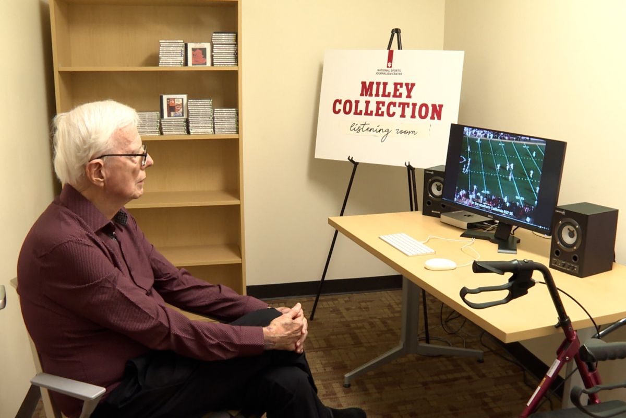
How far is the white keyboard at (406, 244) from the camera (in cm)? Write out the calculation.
Edges: (379, 237), (434, 252)
True size ≈ 23.3 cm
Size in the image = √((434 - 379)² + (252 - 237)²) = 57 px
Focal length ≈ 580 px
Distance from the camera = focal length · true size / size in the image = 580 · 23.3 / 57 = 237.1 cm
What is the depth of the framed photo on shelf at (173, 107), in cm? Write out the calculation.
Edges: (160, 106), (187, 106)
True size ≈ 14.5 cm
Size in the image = 187 - 160 = 27 px
Distance from the camera = focal length · true size / size in the image = 580 · 14.5 / 27 = 311.5 cm
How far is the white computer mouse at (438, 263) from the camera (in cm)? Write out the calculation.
Edges: (424, 264), (456, 264)
True size ≈ 11.8 cm
Size in the image = 456 - 424 = 32 px
Distance from the camera = focal length · true size / size in the image = 580 · 11.8 / 32 = 213.9 cm
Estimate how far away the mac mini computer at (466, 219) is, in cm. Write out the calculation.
Edges: (440, 217), (492, 220)
True size ≈ 24.5 cm
Size in the image = √((492 - 440)² + (220 - 217)²) = 52 px
Distance from the camera = focal length · true size / size in the image = 580 · 24.5 / 52 = 273.3 cm
